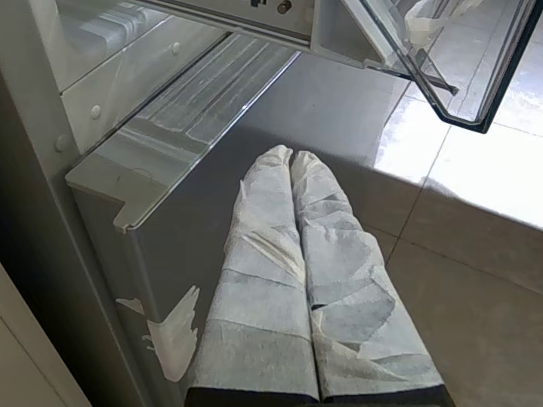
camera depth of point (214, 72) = 326 mm
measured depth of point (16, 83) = 201 mm
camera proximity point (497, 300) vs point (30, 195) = point (30, 195)
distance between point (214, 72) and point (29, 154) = 140 mm
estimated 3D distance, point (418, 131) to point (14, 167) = 1297 mm
